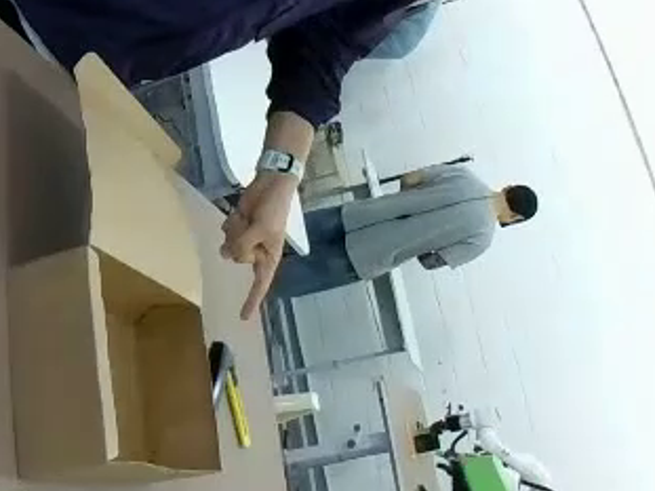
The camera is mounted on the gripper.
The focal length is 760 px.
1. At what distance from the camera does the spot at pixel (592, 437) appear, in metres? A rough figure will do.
4.0 meters
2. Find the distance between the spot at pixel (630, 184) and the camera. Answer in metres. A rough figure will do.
4.3 meters
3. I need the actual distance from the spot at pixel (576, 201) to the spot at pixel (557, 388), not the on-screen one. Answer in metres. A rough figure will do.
1.1 meters
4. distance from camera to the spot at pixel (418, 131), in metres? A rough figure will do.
4.9 meters
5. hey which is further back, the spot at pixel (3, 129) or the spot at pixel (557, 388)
The spot at pixel (557, 388)
